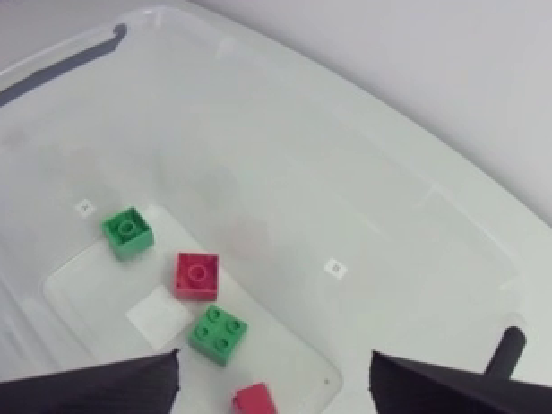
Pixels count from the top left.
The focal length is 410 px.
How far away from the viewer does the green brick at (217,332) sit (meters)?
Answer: Roughly 0.284 m from the viewpoint.
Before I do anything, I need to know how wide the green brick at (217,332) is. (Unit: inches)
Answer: Close to 1.2 in.
